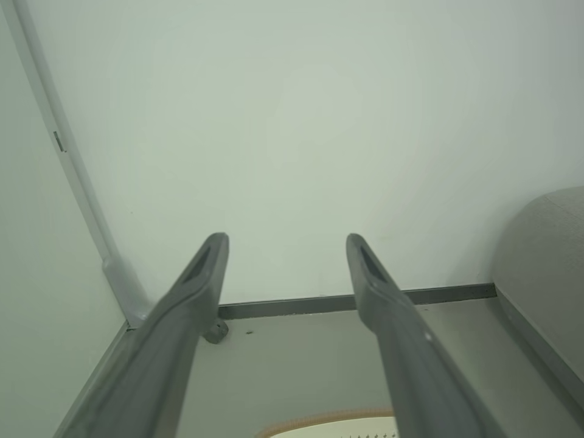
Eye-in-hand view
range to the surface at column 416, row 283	29.6 in
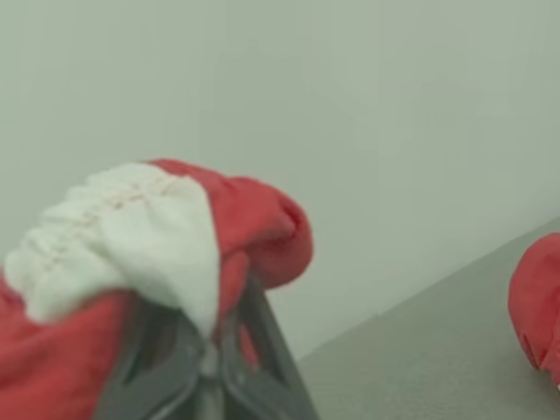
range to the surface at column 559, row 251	23.4 in
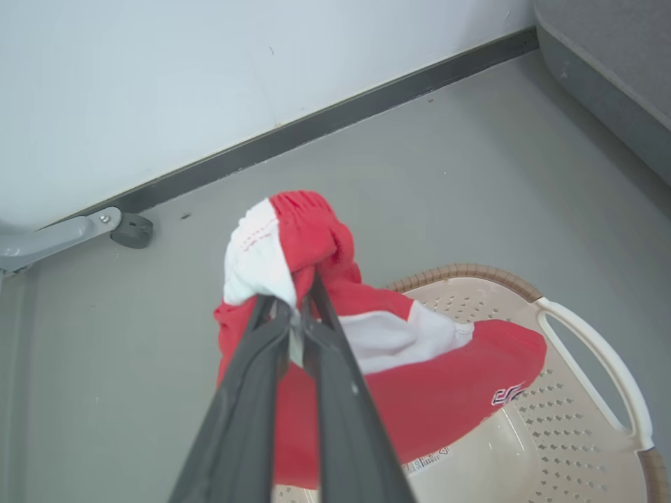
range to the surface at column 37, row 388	17.1 in
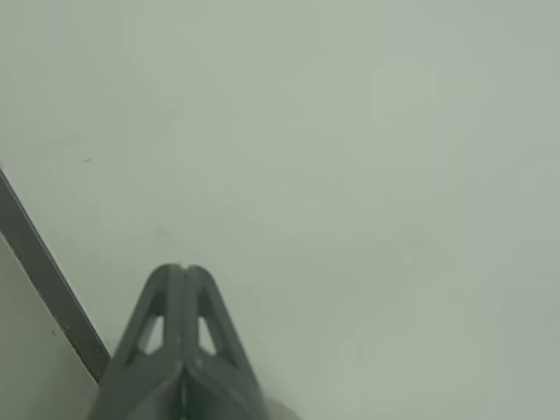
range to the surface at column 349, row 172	25.7 in
